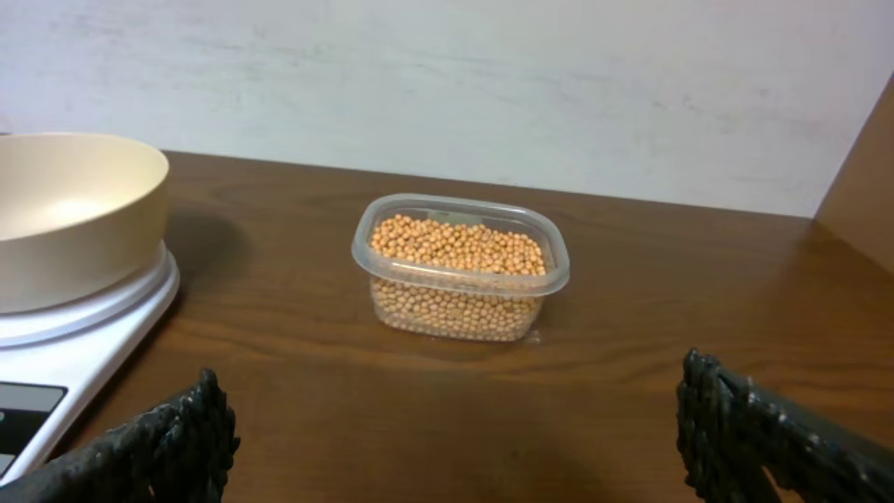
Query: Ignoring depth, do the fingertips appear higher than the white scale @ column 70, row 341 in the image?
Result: no
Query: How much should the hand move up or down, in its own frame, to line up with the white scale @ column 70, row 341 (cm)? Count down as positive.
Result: 9.5
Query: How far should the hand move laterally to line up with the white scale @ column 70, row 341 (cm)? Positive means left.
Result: 23.0
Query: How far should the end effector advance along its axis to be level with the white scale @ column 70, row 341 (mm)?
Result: 154
